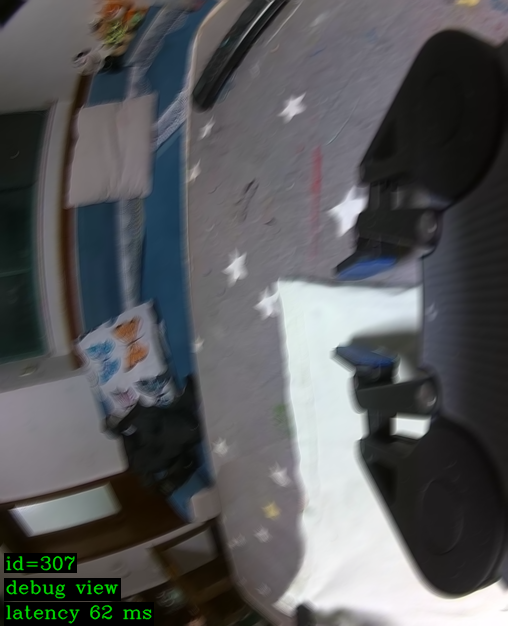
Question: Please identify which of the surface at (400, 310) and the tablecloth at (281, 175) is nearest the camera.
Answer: the surface at (400, 310)

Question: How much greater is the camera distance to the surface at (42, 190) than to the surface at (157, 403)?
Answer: 23.7cm

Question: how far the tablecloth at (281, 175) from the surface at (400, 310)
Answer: 13.2cm

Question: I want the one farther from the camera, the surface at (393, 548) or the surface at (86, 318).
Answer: the surface at (86, 318)

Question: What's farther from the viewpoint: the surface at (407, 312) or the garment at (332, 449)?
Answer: the garment at (332, 449)

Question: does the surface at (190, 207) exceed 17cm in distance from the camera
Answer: yes

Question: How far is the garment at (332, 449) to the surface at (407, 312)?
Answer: 12.6cm

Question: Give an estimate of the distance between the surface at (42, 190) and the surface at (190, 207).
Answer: 213.5cm

